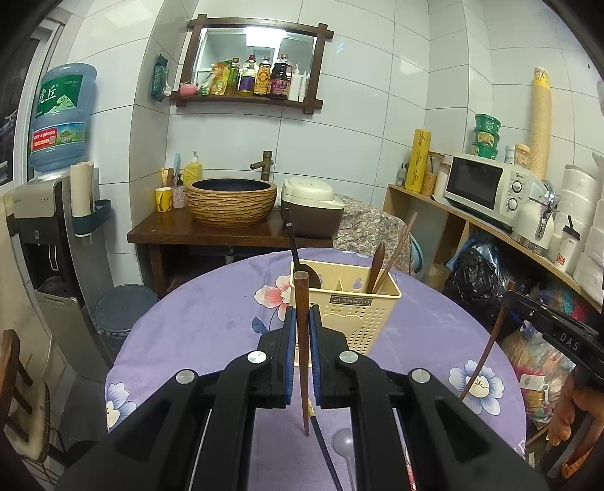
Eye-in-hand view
Between pixel 369,282 and pixel 290,107, how much farther out is the latter in inches? A rough figure will do. Leave out the unit.
28
Between pixel 170,279 and pixel 442,253, how much farther out is the latter in inches? A rough figure will do. Leave out the unit.
8
Please estimate how far pixel 369,282 lies from pixel 290,107. Use inches. A rough figure will do. Leave out the unit.
42
Can you estimate how far pixel 442,253 is from pixel 339,173 in inches? A rough figure will do. Leave out the unit.
29
How far does the camera sit from pixel 419,191 in inches? A rough figure will do. Leave out the unit.
45
